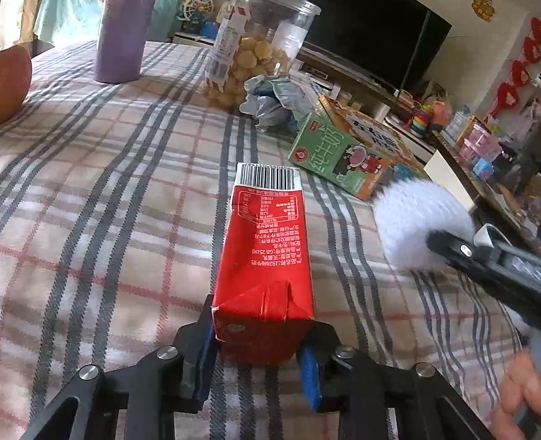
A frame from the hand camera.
foreground pick, the checked tabletop seen at column 78, row 206 vs the surface at column 307, row 293: the surface at column 307, row 293
the surface at column 322, row 427 depth: 9.7cm
